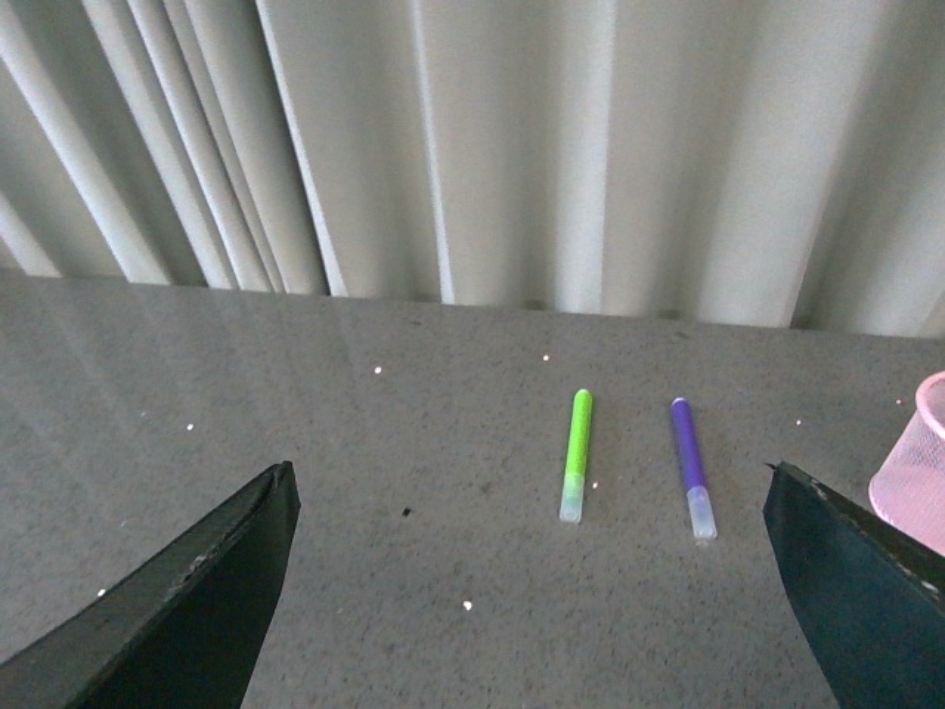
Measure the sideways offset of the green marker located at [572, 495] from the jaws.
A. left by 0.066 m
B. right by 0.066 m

B

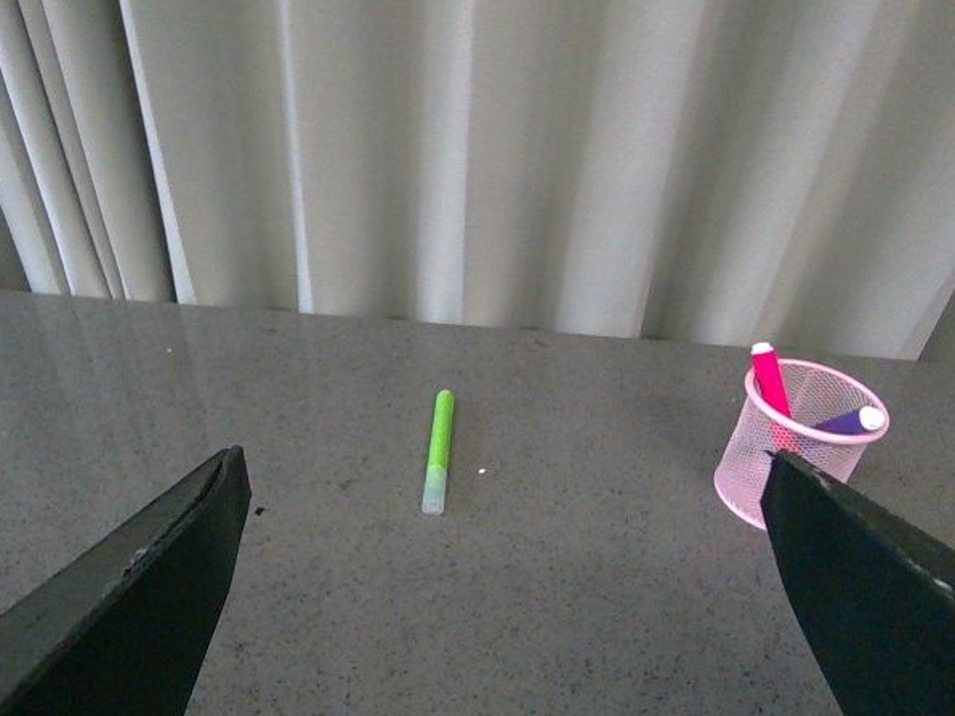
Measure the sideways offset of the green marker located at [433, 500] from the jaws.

left by 0.014 m

